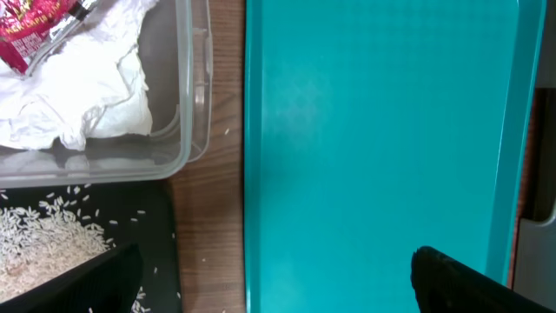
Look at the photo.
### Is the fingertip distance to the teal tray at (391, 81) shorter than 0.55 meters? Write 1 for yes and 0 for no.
1

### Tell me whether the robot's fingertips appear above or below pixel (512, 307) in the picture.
above

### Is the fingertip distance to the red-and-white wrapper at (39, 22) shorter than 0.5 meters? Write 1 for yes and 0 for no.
1

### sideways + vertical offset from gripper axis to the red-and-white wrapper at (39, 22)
left by 0.176 meters, up by 0.071 meters

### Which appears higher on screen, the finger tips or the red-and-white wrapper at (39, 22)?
the red-and-white wrapper at (39, 22)

